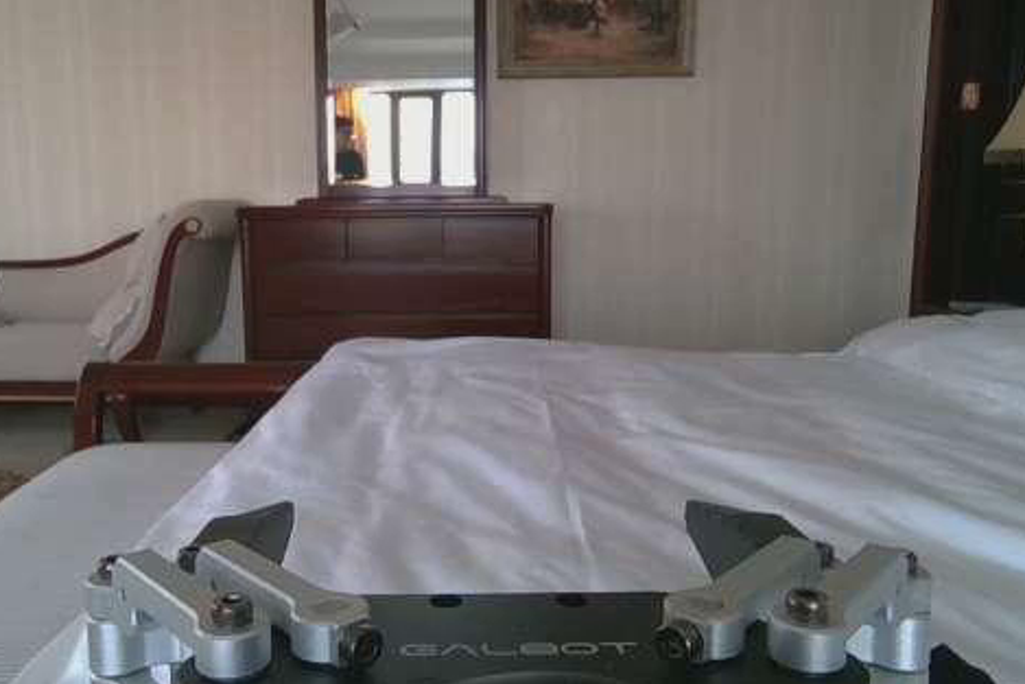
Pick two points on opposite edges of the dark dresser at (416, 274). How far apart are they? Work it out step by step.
Physical size ≈ 111.8 cm
Edge pixels: (243, 282), (549, 269)
Size in the image = √((549 − 243)² + (282 − 269)²) = 306 px
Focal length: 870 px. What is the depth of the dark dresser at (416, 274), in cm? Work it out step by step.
Depth = focal length × physical size ÷ size in the image = 870 × 111.8 ÷ 306 = 317.9 cm
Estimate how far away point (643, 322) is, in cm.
362.1
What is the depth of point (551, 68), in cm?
347.6
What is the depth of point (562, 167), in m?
3.541
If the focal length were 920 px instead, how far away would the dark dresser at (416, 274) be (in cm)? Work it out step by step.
Depth = focal length × physical size ÷ size in the image = 920 × 111.8 ÷ 306 = 336.1 cm
